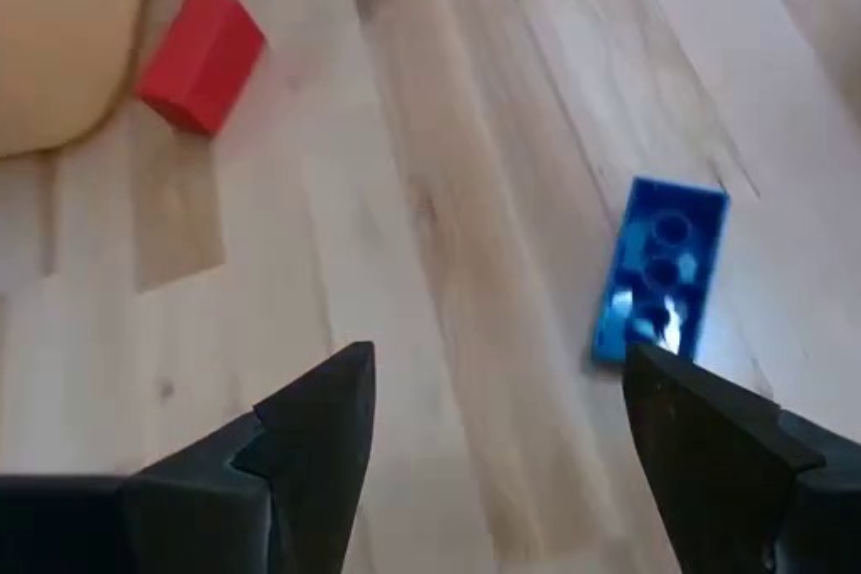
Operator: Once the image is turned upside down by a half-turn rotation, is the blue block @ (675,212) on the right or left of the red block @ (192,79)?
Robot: Left
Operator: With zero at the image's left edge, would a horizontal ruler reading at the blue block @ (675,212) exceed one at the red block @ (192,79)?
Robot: Yes
